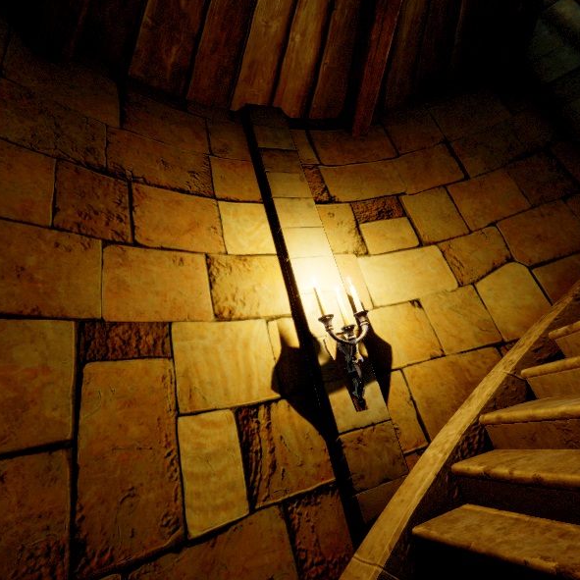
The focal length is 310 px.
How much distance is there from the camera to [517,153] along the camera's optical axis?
3679 millimetres

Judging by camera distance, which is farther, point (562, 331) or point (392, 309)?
point (392, 309)

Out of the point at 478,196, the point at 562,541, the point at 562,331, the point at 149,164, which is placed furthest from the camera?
the point at 478,196

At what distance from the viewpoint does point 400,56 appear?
3.71m

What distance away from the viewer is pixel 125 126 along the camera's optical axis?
2.85 meters

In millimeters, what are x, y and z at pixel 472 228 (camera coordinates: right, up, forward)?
(2039, 693, 3500)

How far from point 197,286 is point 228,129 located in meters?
2.16

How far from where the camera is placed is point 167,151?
3017mm

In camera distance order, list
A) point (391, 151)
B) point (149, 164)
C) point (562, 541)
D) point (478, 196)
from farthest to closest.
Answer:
point (391, 151) → point (478, 196) → point (149, 164) → point (562, 541)

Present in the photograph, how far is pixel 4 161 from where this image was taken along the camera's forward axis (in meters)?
1.99

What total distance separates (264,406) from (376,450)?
88 cm

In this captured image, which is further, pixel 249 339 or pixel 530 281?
pixel 530 281

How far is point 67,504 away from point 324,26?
4.38 meters

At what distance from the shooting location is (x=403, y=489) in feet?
7.22

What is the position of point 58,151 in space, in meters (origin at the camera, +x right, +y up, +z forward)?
(-1.71, 1.02, 2.29)

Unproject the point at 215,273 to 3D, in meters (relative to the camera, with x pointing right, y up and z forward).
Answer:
(-0.63, 0.14, 2.65)

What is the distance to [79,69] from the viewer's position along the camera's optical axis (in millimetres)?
2798

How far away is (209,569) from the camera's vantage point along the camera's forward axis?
5.73 ft

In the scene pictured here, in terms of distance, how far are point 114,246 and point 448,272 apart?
10.3ft

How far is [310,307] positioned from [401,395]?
1085mm

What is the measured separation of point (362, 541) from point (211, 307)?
1.87m

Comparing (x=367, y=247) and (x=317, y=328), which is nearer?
(x=317, y=328)

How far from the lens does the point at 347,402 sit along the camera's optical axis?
7.99 feet
